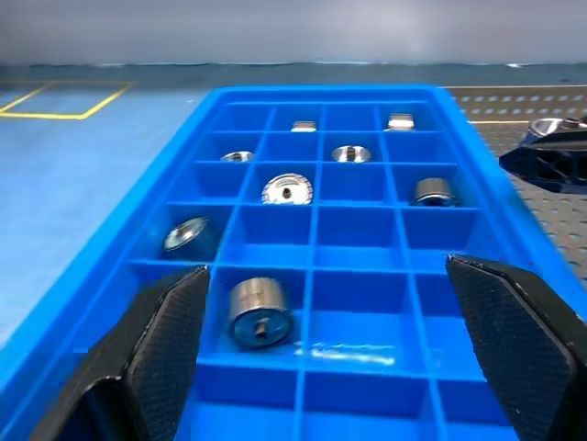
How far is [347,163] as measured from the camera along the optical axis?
28.2cm

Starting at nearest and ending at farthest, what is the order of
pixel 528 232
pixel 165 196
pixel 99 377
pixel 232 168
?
pixel 99 377, pixel 528 232, pixel 165 196, pixel 232 168

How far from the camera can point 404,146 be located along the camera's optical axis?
32.5 cm

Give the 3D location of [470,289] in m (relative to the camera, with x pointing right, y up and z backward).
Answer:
(0.045, -0.017, -0.093)

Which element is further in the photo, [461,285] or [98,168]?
[98,168]

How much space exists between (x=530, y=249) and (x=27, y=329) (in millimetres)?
234

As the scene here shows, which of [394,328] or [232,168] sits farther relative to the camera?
[232,168]

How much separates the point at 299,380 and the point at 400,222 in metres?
0.118

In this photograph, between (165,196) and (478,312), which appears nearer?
(478,312)

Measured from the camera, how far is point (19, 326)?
0.153 meters

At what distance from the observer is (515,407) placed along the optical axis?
0.073 m

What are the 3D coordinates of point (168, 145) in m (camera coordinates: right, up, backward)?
(-0.099, 0.060, -0.282)

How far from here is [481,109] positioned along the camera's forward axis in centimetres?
50.7

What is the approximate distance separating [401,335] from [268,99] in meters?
0.289

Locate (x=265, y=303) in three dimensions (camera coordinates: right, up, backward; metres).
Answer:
(-0.015, -0.042, -0.185)

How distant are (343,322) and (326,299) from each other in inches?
0.64

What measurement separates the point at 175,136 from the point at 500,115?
0.446 metres

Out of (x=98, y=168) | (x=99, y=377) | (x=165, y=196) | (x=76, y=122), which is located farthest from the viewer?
(x=76, y=122)

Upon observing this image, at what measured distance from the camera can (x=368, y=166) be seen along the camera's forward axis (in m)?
0.280

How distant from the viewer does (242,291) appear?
7.60 inches

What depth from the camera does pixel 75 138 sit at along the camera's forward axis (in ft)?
1.611

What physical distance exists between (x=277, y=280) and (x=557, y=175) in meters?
0.152

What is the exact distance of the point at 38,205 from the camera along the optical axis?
0.367 meters
